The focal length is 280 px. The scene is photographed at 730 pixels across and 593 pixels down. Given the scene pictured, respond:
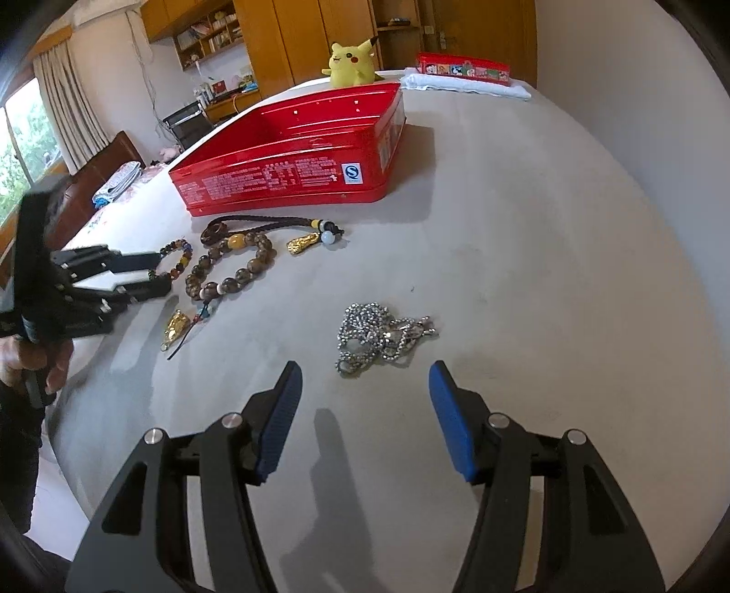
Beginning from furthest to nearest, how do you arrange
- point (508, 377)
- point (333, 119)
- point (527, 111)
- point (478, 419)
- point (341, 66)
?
point (341, 66) → point (527, 111) → point (333, 119) → point (508, 377) → point (478, 419)

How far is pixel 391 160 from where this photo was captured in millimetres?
252

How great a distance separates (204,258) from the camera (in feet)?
0.688

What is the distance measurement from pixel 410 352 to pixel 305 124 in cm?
40.9

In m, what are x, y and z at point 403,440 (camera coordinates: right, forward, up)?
(0.017, 0.115, -0.064)

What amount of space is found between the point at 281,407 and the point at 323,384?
4.8 centimetres

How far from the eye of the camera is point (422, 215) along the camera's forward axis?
0.209 meters

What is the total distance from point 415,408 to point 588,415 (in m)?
0.094

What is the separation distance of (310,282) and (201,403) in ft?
0.345

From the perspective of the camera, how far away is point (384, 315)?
157 millimetres

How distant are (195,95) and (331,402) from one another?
3513 millimetres

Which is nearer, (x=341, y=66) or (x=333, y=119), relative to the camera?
(x=333, y=119)

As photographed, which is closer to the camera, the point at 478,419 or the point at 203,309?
the point at 478,419

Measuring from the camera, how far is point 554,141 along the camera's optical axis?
0.980 feet

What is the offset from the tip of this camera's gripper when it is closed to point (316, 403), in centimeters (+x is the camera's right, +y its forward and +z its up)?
(-2.6, 0.3, -1.5)

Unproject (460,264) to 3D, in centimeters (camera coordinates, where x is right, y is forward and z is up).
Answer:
(6.1, 17.3, 2.3)

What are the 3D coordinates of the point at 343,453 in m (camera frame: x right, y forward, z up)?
(-0.010, 0.115, -0.071)

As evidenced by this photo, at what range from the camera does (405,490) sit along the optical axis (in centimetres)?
10.0

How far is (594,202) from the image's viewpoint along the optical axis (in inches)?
7.88

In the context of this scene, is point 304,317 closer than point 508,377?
No

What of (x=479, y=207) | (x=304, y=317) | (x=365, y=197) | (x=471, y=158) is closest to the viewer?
(x=304, y=317)

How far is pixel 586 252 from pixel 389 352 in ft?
0.560

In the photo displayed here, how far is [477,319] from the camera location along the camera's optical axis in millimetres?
147

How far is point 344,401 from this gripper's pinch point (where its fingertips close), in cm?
1.8

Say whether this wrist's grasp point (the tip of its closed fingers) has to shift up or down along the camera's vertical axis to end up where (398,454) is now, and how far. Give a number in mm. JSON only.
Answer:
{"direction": "down", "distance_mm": 33}

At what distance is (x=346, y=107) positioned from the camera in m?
0.349

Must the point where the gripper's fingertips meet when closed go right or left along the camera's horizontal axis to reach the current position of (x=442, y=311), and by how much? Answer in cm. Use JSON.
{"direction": "right", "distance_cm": 4.2}
